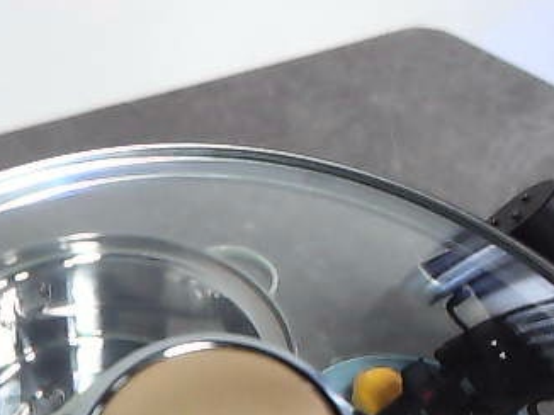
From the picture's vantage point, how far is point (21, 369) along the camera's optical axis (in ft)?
0.597

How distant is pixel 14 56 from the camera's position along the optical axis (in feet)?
2.831

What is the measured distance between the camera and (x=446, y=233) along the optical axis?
21.1 centimetres

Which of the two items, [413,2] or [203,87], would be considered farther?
[413,2]

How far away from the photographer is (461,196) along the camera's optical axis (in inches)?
34.57

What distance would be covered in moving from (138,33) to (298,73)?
0.244 m

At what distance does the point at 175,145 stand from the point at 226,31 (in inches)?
33.56

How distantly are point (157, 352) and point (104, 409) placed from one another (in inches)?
0.46

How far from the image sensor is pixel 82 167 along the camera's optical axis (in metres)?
0.204

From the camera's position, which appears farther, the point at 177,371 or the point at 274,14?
the point at 274,14

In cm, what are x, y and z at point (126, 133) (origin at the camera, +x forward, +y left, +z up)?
(92.2, 17.9, 8.8)

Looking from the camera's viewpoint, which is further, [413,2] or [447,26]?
[447,26]

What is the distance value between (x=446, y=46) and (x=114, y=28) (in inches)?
20.87

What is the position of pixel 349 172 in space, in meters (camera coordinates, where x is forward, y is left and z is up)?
(0.214, -0.019, 0.009)

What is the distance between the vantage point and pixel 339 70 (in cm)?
111.4

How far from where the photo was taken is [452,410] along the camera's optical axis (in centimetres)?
47.3

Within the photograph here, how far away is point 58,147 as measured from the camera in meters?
0.882

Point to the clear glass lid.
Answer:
[167,208]
